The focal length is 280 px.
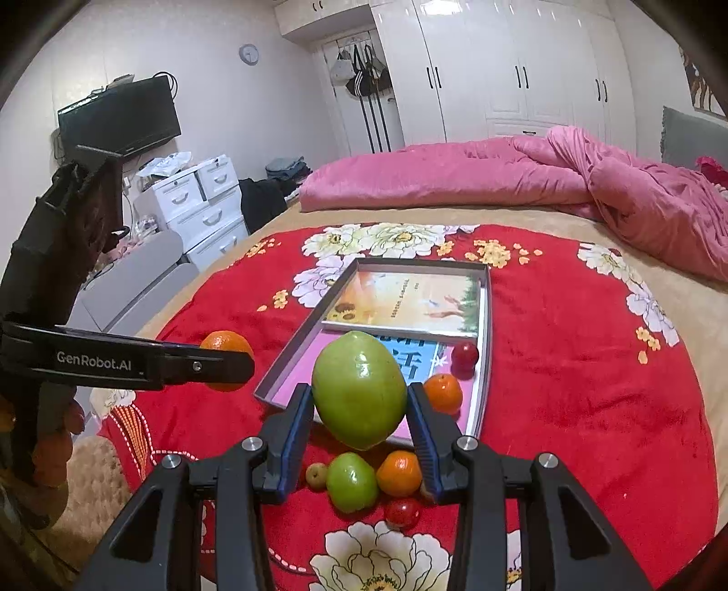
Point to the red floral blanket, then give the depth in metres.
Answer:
[569, 387], 0.228 metres

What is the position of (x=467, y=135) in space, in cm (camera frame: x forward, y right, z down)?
(200.1, 96.6, -166.2)

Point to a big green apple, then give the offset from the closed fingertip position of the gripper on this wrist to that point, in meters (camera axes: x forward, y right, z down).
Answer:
(360, 389), offset (-0.029, -0.001, -0.011)

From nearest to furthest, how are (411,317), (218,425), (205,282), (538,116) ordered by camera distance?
(218,425) → (411,317) → (205,282) → (538,116)

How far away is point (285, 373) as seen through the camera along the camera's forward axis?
0.322 meters

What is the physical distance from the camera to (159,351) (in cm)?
8.9

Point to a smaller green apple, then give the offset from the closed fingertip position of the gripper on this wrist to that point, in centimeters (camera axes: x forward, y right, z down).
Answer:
[351,483], offset (6.6, -0.8, 9.5)

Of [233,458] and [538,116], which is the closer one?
[233,458]

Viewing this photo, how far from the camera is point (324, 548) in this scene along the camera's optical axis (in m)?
0.171

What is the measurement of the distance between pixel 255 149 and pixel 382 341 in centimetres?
235.7

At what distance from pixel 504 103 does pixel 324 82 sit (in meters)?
2.131

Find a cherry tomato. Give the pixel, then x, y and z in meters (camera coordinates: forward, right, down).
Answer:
(403, 513), at (0.179, 0.033, 0.153)

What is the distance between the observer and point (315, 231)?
0.653 m

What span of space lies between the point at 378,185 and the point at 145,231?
117.0 cm

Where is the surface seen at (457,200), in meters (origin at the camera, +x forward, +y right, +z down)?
(0.679, 0.261, -0.319)

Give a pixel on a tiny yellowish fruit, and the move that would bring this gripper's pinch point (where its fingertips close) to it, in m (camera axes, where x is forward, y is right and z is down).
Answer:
[316,475], offset (0.089, -0.040, 0.103)

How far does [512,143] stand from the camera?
903 mm

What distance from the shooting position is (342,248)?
1.837ft

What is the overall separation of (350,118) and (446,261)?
330.9cm

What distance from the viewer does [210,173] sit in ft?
4.101

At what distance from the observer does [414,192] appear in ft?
2.329

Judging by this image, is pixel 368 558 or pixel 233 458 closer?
pixel 233 458
